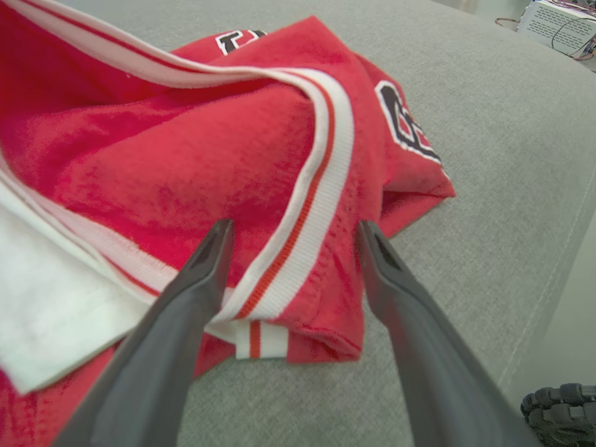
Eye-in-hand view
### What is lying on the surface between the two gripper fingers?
It is a crumpled red piece of clothing with white trim.

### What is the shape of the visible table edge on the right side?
The table edge is curved.

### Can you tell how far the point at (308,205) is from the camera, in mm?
99 mm.

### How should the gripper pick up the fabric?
Pinch a raised fold and lift gently.

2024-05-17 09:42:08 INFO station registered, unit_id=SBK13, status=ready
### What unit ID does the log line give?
The unit ID in the log line is SBK13.

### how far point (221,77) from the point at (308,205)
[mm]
59 mm.

